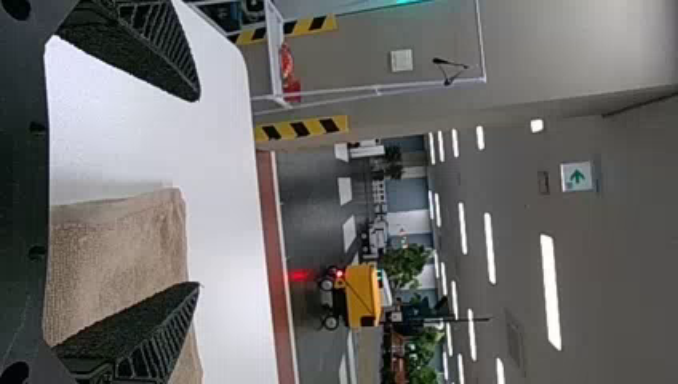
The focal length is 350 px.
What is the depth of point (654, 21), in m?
1.844
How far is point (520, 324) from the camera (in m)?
5.007
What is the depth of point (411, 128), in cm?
248.6
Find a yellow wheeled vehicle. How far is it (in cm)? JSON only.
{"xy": [352, 284], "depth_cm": 437.5}
